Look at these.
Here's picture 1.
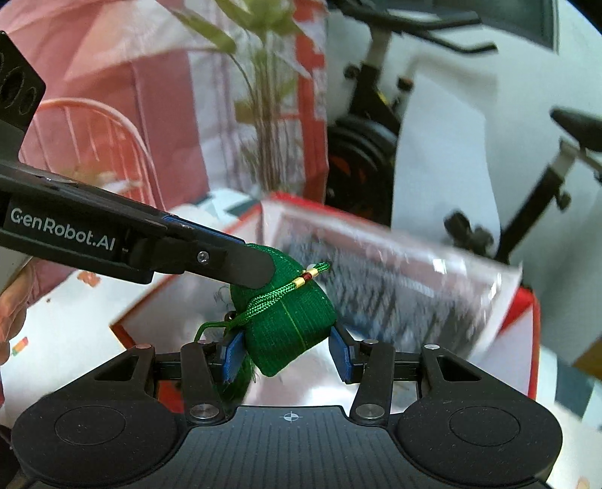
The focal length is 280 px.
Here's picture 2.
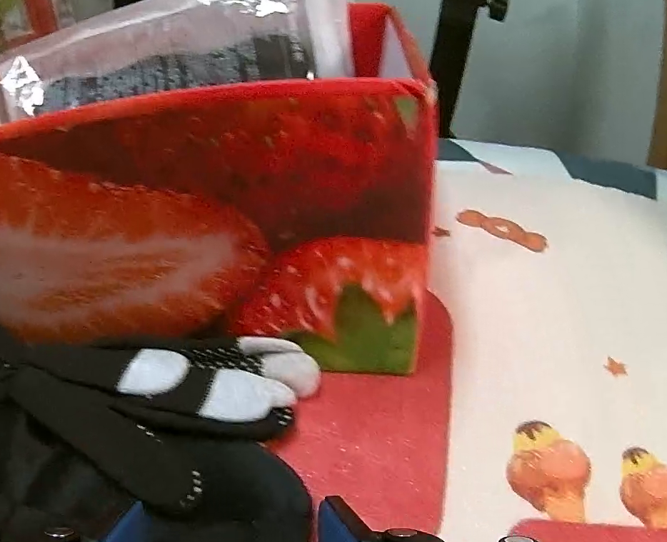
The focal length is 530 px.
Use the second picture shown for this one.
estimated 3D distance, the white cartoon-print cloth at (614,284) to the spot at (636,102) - 20.8 inches
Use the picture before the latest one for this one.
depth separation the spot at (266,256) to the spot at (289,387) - 5.5 inches
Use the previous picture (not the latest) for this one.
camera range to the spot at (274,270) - 5.2 inches
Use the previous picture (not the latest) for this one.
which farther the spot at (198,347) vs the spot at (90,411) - The spot at (198,347)
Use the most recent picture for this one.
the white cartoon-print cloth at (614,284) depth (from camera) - 11.3 inches
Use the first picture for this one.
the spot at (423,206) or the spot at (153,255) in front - The spot at (153,255)
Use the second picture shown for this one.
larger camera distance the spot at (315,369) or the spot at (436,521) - The spot at (315,369)
